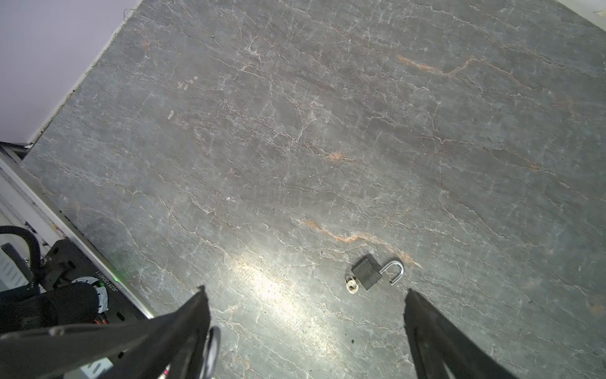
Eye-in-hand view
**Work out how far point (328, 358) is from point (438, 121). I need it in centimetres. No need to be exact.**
About 35 cm

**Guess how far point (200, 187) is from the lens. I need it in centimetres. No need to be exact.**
About 33 cm

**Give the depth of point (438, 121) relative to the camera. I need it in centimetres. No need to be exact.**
About 31 cm

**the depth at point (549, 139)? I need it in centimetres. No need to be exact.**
About 29 cm

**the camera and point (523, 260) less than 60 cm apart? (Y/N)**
Y

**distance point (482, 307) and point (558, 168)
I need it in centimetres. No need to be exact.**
About 21 cm

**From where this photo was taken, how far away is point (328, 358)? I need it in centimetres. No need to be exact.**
About 30 cm

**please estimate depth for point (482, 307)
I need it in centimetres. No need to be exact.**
About 28 cm

